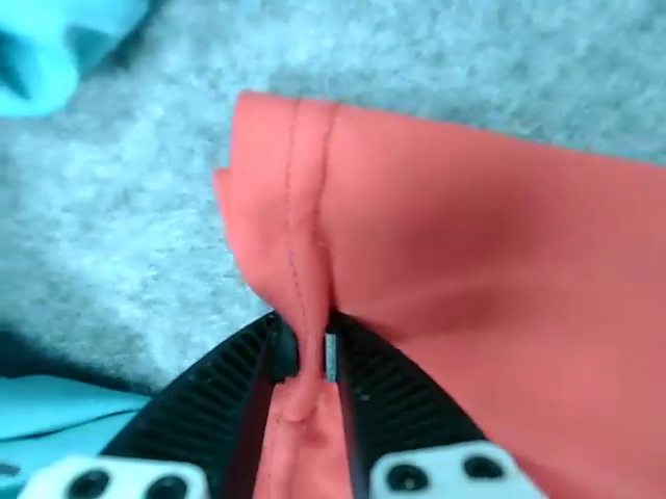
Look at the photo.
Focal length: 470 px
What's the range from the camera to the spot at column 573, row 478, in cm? 12.6 cm from the camera.
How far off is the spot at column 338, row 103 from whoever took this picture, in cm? It's about 8.9 cm away.
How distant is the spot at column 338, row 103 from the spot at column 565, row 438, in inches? 4.1 in or so.
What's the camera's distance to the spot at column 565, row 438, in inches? I'd estimate 4.9 in.
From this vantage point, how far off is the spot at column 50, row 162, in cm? The spot at column 50, row 162 sits about 9.5 cm away.
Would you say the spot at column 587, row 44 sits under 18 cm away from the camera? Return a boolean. true
